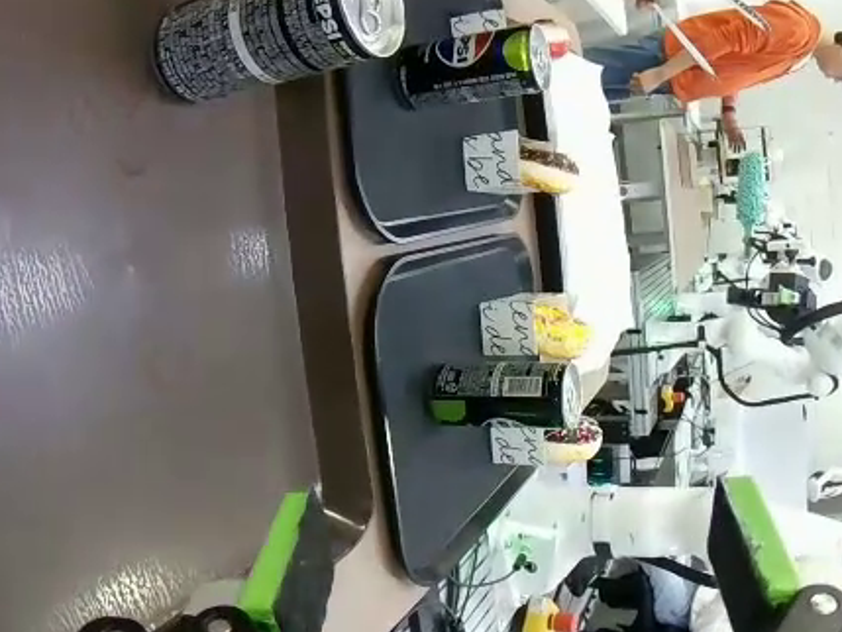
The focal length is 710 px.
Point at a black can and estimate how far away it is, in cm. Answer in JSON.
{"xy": [525, 391], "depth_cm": 52.5}
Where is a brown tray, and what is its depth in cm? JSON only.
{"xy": [106, 369], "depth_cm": 28.0}
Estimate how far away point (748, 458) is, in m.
2.581
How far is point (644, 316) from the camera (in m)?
2.612
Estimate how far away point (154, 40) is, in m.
0.307
